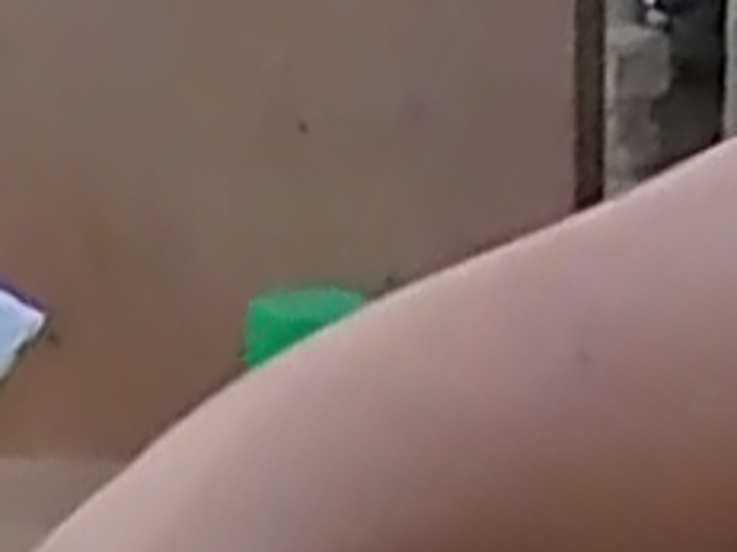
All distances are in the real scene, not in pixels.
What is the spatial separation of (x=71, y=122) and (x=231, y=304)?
13.1 cm

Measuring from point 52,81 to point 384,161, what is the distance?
0.183m

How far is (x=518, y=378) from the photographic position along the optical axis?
0.237m

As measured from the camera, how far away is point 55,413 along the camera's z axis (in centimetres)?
114.9

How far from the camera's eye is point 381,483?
0.229 meters

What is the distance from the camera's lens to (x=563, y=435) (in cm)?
23.8

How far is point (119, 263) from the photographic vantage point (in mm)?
1121

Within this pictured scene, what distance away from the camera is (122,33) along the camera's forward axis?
3.485 ft

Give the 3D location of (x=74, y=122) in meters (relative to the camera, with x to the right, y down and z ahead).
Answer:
(-0.156, -0.082, 1.094)

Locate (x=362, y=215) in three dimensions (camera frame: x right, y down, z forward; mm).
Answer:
(-3, -31, 1071)

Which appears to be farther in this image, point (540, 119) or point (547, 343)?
point (540, 119)

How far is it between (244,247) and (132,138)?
0.272 feet

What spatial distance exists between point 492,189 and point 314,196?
96 mm

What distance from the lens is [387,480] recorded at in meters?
0.229

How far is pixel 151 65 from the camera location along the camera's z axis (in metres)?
1.068

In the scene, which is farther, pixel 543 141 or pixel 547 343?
pixel 543 141

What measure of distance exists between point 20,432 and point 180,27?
25.9 centimetres

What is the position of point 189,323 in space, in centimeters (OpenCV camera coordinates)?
(-9.8, 2.6, 112.7)

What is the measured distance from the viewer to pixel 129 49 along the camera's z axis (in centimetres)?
106.5

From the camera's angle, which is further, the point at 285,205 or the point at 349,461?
the point at 285,205

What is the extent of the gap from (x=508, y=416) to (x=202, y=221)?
872 millimetres
